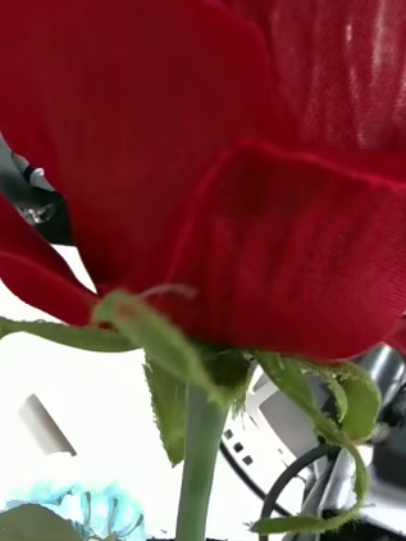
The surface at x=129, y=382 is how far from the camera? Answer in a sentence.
The surface at x=129, y=382 has a depth from the camera of 782 millimeters.
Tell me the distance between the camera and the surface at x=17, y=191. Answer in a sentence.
From where the picture was taken, the surface at x=17, y=191 is about 2261 millimeters away.
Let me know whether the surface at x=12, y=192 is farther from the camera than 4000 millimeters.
Nope
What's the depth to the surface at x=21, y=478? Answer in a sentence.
The estimated depth of the surface at x=21, y=478 from the camera is 491 millimeters.
